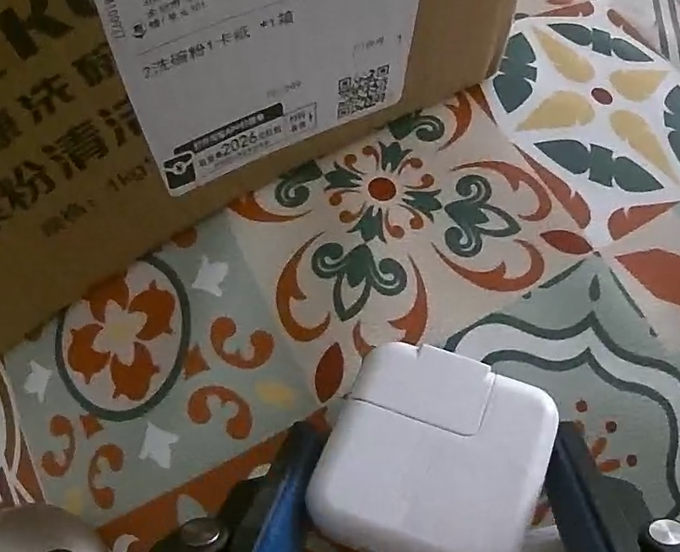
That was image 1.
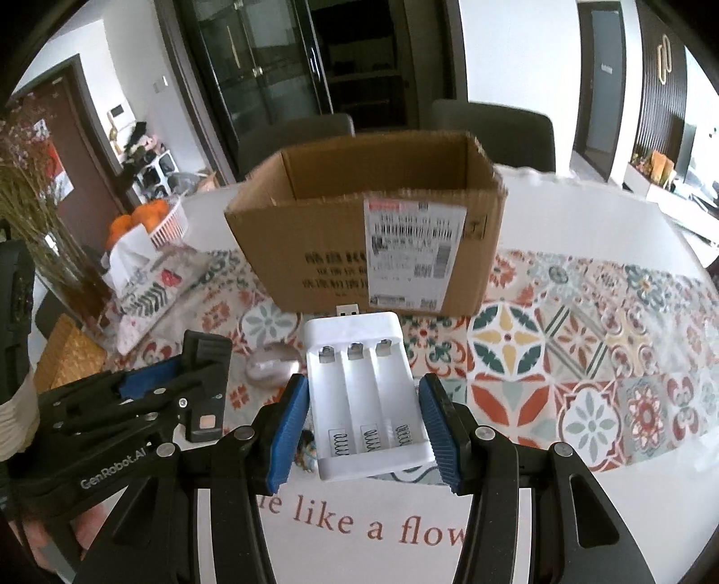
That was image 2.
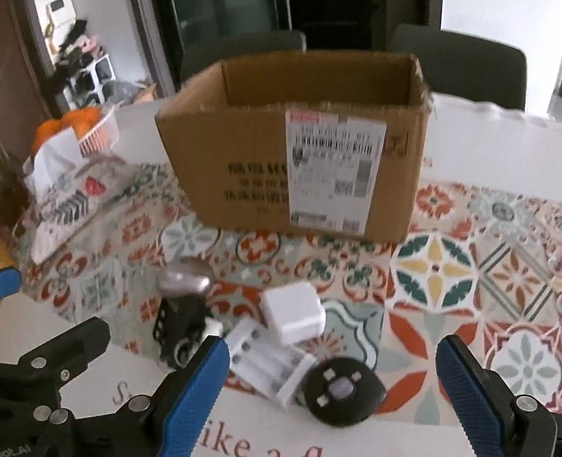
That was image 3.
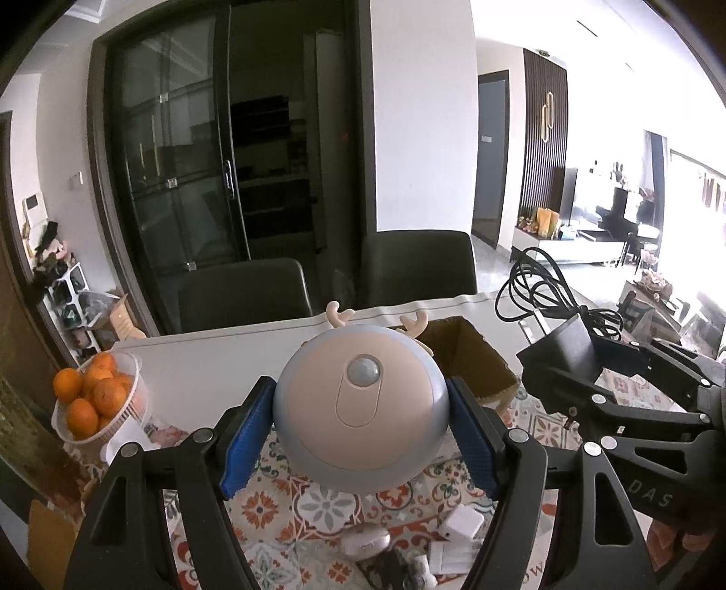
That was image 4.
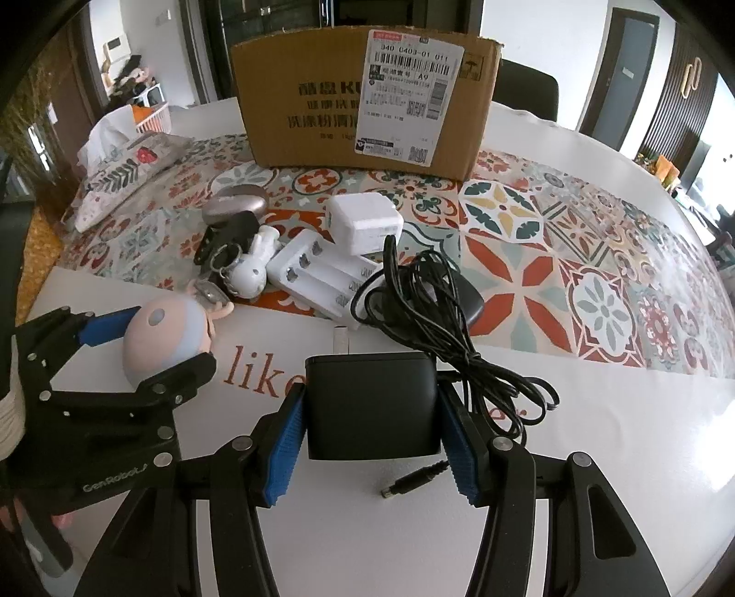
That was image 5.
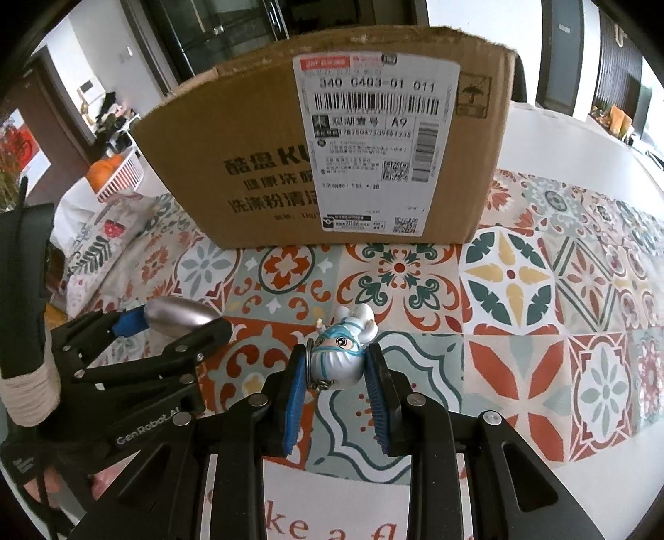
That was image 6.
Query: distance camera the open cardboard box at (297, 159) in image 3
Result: Maybe 25.6 cm.
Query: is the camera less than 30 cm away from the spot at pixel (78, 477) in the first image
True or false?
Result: true
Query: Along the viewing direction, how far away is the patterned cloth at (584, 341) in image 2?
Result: I'd estimate 23.9 cm.
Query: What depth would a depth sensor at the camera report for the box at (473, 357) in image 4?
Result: Somewhere near 37.3 cm.
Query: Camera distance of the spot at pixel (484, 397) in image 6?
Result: I'd say 13.1 cm.
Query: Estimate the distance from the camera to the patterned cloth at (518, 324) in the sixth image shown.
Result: Somewhere near 14.8 cm.
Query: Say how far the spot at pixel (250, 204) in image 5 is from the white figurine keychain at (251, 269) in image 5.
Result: It's about 7.8 cm.
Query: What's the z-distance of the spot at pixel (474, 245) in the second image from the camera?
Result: Maybe 20.6 cm.
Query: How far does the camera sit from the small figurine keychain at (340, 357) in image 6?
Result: The small figurine keychain at (340, 357) in image 6 sits about 10.5 cm away.
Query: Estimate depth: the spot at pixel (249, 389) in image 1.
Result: Approximately 13.9 cm.
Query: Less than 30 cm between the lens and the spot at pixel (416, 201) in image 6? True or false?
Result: true
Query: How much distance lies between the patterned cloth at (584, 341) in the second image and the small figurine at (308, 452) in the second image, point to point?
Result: Somewhere around 30.9 cm.
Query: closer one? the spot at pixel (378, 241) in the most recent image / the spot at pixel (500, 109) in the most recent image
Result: That would be the spot at pixel (500, 109) in the most recent image.
